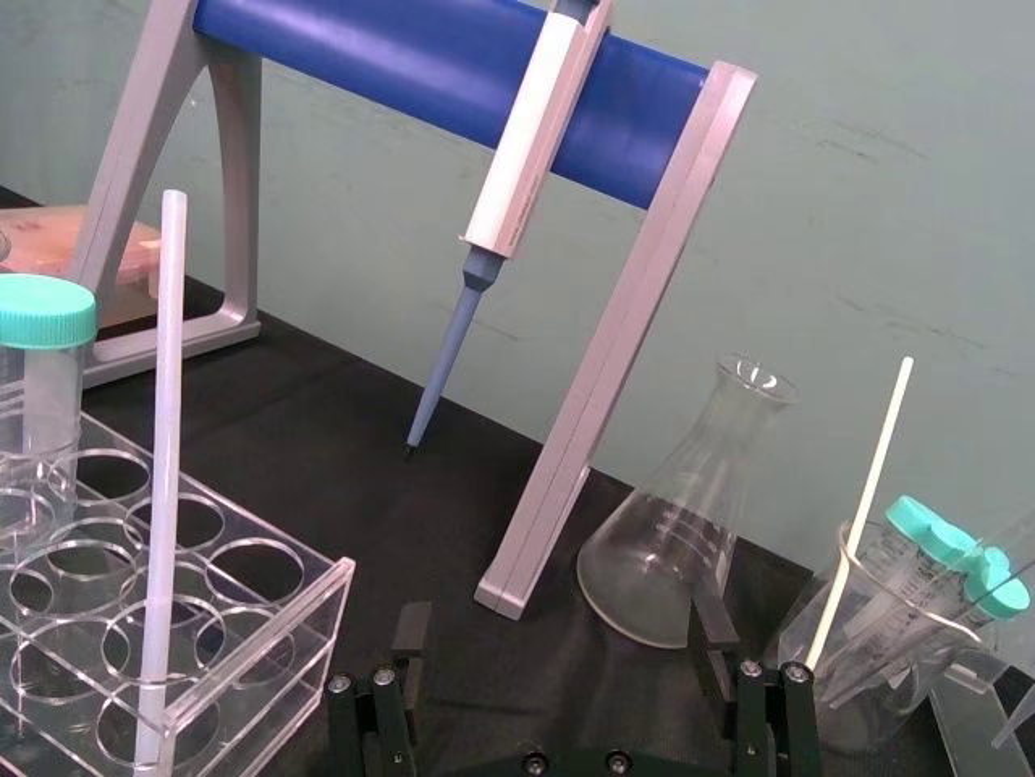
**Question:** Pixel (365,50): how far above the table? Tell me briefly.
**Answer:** Relative to the table, the height of pixel (365,50) is 0.224 m.

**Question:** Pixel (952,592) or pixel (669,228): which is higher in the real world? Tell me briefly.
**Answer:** Of pixel (952,592) and pixel (669,228), pixel (669,228) is higher.

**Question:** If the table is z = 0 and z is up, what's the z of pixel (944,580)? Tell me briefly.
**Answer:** Relative to the table, the height of pixel (944,580) is 0.100 m.

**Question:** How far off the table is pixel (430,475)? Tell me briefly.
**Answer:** Relative to the table, the height of pixel (430,475) is 0.000 m.

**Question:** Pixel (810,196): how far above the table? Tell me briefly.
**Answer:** Measured up from the table, pixel (810,196) is at 0.229 m.

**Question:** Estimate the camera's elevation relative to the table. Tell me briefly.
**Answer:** The lens's height over the table is 0.233 m.

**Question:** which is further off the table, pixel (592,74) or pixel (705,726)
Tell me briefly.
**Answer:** Of pixel (592,74) and pixel (705,726), pixel (592,74) is higher.

